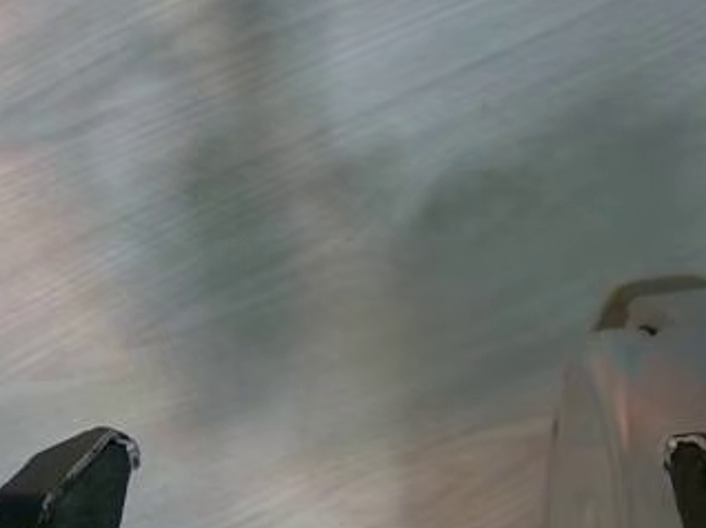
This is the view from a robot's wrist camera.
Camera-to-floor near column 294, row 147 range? 482 mm
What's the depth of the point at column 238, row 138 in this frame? 484 mm
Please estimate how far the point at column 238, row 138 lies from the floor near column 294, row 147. 30 mm
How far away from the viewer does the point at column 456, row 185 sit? 477 mm
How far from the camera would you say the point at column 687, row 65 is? 472 mm
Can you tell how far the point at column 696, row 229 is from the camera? 462 mm
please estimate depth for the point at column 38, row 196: 490 mm
